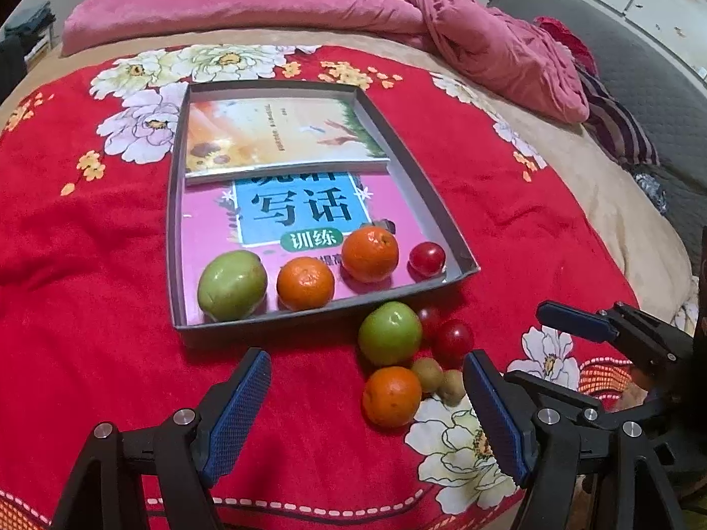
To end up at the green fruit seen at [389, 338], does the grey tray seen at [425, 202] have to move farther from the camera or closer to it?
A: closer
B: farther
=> A
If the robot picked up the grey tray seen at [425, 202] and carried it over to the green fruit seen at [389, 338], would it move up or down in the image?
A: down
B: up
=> A
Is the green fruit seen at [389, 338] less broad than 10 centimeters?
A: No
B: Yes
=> B
